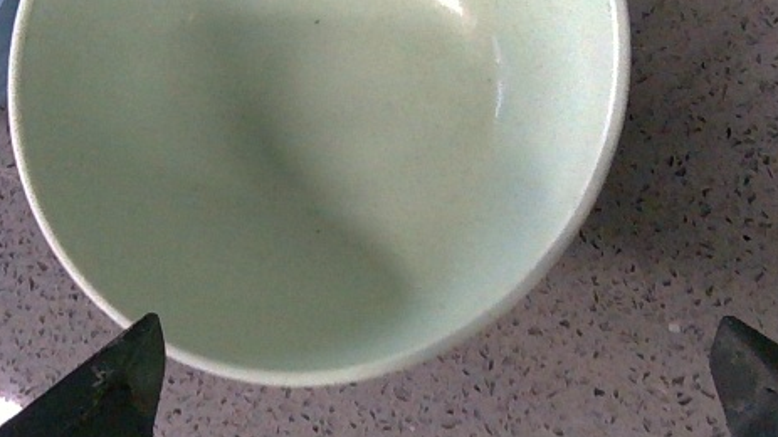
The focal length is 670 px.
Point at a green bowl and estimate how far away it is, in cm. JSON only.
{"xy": [321, 61], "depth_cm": 19.7}
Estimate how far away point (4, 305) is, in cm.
21.1
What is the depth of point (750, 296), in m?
0.169
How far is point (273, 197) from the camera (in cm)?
19.8
